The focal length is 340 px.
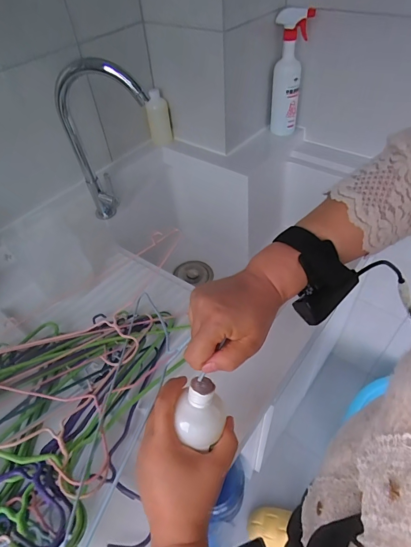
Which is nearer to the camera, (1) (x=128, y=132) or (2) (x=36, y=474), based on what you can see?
(2) (x=36, y=474)

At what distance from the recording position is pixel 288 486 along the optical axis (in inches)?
48.86

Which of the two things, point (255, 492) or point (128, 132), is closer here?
point (128, 132)

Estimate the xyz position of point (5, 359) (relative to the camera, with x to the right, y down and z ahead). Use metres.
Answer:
(-0.319, 0.136, 0.536)

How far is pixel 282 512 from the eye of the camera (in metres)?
1.088

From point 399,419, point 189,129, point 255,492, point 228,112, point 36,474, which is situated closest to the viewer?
point 399,419

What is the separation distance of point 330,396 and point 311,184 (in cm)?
94.3

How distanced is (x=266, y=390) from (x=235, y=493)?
45.1 centimetres

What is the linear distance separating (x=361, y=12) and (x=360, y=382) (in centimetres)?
127.1

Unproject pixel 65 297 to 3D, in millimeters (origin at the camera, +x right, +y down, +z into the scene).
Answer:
(-265, 46, 637)

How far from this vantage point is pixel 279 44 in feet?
2.621

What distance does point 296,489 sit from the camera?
4.070 feet

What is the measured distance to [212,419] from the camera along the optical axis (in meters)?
0.306

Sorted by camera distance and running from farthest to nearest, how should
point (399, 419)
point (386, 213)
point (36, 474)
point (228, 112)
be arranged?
point (228, 112), point (36, 474), point (386, 213), point (399, 419)

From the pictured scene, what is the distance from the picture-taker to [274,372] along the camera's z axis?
1.416m

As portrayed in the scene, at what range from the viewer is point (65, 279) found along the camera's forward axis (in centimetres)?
63.7

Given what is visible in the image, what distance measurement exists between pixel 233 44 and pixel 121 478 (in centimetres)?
80.5

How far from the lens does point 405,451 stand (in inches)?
7.30

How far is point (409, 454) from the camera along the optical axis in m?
0.183

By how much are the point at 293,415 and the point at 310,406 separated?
0.082 m

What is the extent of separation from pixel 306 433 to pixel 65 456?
121.5cm

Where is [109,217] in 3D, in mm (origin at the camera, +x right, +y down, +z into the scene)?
(-228, -134, 801)

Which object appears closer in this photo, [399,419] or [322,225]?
[399,419]
